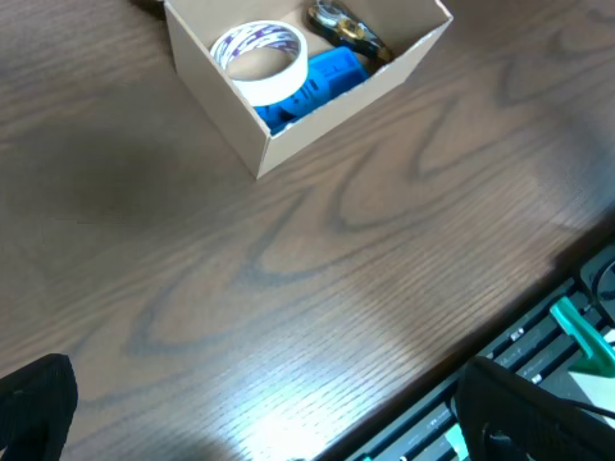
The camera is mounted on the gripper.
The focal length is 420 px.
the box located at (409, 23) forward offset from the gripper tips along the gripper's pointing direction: 34.1 cm.
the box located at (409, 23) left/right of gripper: Right.
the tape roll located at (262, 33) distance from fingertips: 38.0 cm.
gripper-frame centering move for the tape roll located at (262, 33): 0.3 cm left; 6.8 cm up.
